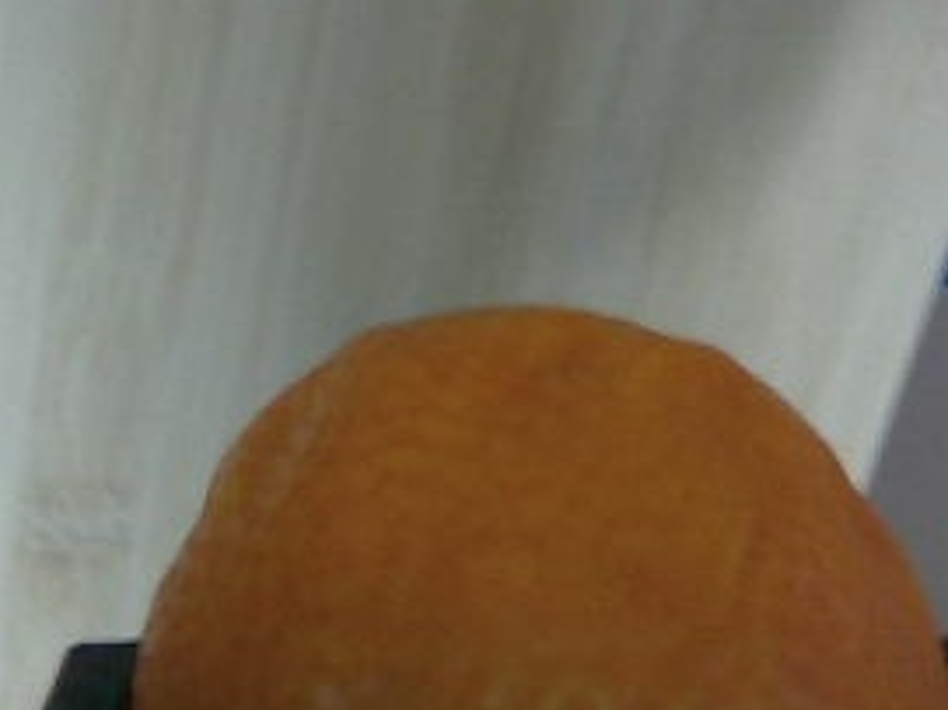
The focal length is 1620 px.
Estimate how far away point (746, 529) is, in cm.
13.2
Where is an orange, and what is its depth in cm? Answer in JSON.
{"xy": [540, 652], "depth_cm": 12.1}
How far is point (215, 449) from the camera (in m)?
0.29
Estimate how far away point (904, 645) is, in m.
0.13
